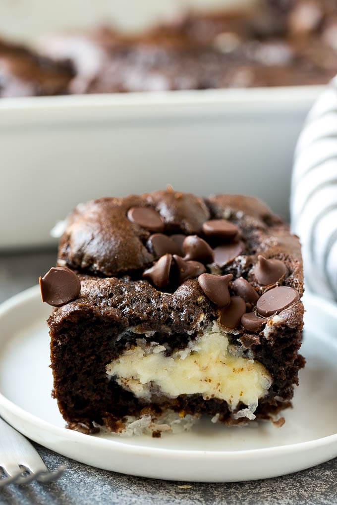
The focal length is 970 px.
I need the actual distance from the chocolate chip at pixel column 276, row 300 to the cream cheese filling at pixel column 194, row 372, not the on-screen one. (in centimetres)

Approx. 2.6 cm.

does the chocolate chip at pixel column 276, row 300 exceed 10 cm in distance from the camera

Yes.

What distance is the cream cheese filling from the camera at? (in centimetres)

Approx. 23.5 cm.

